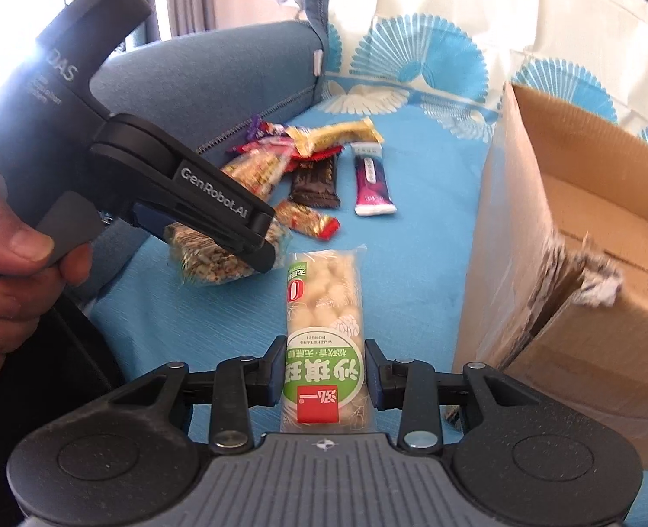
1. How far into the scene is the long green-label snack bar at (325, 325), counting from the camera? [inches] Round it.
5 in.
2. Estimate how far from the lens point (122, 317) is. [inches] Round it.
8 in.
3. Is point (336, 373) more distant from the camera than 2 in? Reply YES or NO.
YES.
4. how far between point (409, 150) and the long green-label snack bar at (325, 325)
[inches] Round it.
14 in.
